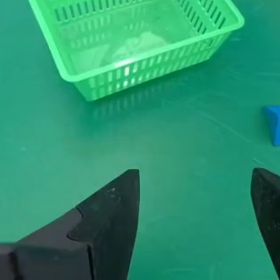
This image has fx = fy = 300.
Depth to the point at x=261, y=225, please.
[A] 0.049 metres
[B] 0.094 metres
[B]
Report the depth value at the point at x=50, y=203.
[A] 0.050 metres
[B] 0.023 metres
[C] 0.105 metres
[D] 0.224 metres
[D]
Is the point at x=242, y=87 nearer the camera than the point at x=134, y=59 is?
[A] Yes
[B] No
[B]
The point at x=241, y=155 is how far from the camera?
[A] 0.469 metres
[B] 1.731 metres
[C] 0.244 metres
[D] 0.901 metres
[C]
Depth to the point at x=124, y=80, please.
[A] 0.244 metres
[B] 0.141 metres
[A]
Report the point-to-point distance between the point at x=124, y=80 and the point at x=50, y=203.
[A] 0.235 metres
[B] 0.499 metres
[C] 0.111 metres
[C]
